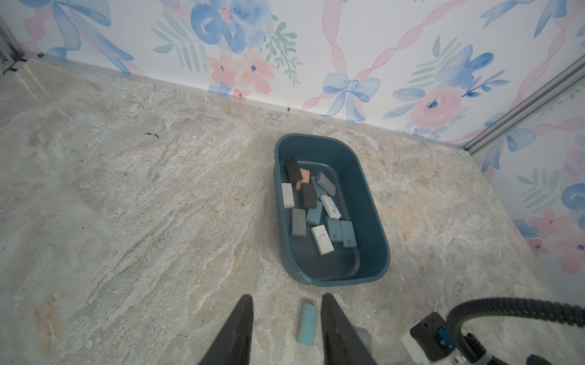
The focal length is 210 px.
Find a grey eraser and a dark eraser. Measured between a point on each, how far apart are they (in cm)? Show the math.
Grey eraser: at (297, 213), depth ~ 35.4 cm
Dark eraser: at (291, 165), depth ~ 39.9 cm
Gap across the image ~ 8.3 cm
Depth gap = 39.9 - 35.4 = 4.5 cm
Distance = sqrt(gap across the image**2 + depth gap**2) = sqrt(8.3**2 + 4.5**2) = 9.4 cm
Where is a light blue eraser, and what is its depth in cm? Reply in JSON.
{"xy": [307, 326], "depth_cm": 27.2}
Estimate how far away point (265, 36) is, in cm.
41.0
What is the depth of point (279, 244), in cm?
33.1
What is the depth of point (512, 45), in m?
0.46
